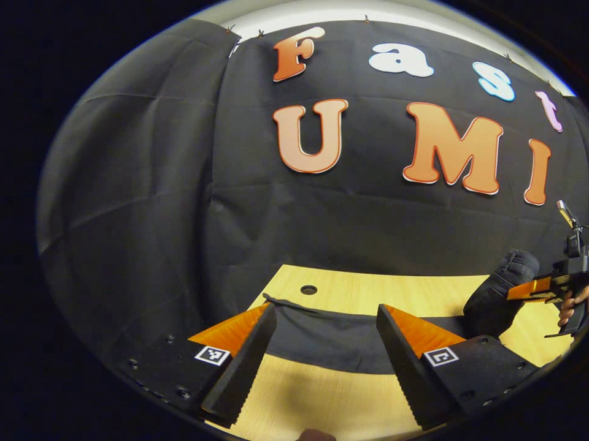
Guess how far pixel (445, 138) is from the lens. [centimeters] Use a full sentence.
In this image, the depth of pixel (445, 138) is roughly 40.1 centimeters.
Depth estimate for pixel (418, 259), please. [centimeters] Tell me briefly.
Looking through the camera, pixel (418, 259) is about 55.4 centimeters away.
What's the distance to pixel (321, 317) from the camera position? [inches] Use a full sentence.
Relative to the camera, pixel (321, 317) sits at a depth of 18.0 inches.
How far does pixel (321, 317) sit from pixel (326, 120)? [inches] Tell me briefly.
The Euclidean distance from pixel (326, 120) to pixel (321, 317) measures 26.5 inches.
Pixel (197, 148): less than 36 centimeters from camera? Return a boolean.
False
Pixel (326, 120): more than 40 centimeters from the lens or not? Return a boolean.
True
